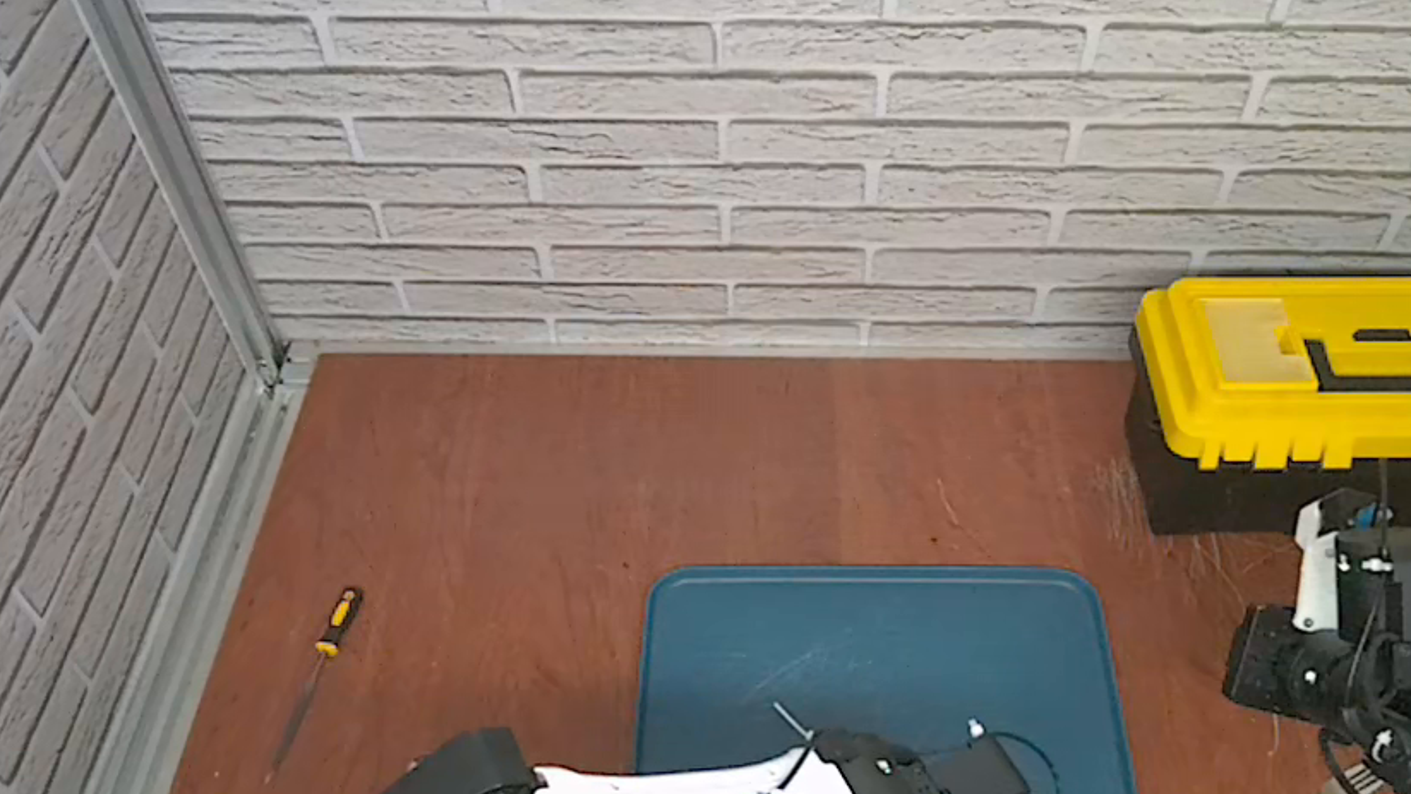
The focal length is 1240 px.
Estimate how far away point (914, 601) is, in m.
1.044
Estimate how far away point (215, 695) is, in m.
0.997
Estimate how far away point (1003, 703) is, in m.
0.986
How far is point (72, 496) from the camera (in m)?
0.949
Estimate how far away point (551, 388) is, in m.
1.207
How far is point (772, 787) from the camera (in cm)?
58.5
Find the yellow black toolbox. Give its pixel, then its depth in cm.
(1254, 402), 97.2 cm
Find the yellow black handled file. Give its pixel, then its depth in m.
(342, 616), 1.031 m
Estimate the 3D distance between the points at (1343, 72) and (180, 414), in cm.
104.9
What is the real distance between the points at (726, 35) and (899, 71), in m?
0.146
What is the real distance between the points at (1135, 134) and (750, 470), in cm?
45.1
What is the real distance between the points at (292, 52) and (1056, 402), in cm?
74.4
